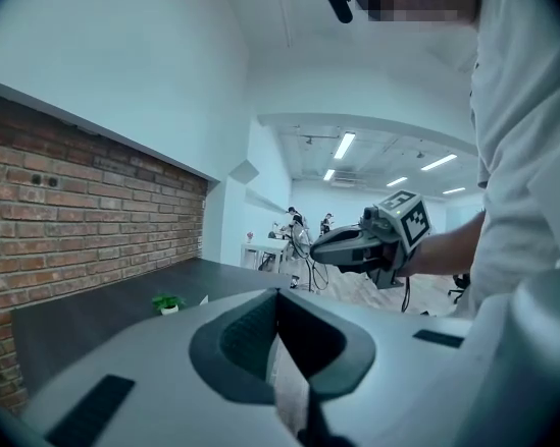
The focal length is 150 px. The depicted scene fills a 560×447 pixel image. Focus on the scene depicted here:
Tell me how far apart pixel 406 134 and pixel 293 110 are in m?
1.201

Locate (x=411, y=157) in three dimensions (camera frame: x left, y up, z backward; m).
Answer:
(-3.453, 1.660, -3.123)

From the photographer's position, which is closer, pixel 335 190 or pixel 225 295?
pixel 225 295

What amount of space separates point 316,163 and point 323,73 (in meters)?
3.395

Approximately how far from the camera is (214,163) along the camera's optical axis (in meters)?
1.068

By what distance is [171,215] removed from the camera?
877mm

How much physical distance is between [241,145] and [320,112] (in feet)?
2.521

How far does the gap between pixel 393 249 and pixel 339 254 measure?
3.14 inches

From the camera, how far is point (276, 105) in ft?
3.972

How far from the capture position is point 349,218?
15.868ft

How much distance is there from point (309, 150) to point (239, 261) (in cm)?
330.6

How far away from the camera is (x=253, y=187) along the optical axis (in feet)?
6.279

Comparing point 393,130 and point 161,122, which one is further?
point 393,130

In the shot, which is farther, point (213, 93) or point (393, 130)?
point (393, 130)

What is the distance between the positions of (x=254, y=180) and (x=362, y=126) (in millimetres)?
1398

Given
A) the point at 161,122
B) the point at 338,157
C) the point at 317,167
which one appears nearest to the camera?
the point at 161,122

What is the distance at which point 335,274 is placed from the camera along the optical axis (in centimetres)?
326.1

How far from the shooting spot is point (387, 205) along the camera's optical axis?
22.9 cm

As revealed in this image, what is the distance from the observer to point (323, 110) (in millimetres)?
1151

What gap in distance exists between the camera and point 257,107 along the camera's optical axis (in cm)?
123.9

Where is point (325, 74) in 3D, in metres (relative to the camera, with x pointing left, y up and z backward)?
(-0.475, 1.465, -1.112)

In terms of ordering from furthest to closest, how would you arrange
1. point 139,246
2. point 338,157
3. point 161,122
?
point 338,157, point 139,246, point 161,122

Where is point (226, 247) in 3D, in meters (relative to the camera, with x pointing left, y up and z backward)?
(0.464, -0.220, -1.308)
